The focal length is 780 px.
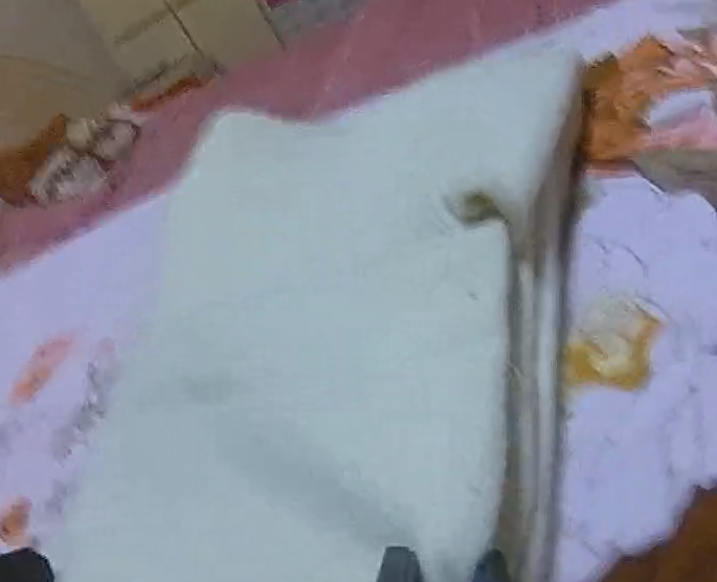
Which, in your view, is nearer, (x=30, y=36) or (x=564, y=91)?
(x=564, y=91)

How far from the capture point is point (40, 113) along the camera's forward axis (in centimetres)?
205.8

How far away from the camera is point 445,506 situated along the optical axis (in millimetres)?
144

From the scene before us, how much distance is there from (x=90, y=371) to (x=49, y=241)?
4.520ft

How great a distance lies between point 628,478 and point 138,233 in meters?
0.391

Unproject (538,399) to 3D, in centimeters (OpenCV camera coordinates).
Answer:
(4.3, 2.6, 18.2)

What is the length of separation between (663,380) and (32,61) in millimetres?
2275

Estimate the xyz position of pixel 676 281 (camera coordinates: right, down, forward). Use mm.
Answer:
(90, -4, 210)

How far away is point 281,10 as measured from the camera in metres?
2.385

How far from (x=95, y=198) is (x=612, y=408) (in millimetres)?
1707

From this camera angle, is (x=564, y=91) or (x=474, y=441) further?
(x=564, y=91)

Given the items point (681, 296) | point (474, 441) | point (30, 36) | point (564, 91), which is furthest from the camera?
point (30, 36)

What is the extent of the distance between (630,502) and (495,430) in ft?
0.136

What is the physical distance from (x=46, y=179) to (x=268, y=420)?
1.828m

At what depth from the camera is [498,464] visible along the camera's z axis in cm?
14.8

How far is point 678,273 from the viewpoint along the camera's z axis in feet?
0.697

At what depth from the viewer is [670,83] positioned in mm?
293

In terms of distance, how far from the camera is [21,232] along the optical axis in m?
1.722

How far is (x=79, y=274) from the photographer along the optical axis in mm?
499

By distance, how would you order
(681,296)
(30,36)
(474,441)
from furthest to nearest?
(30,36) > (681,296) > (474,441)

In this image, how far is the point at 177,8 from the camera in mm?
2404

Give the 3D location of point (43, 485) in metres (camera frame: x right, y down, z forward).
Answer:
(-0.147, 0.084, 0.331)
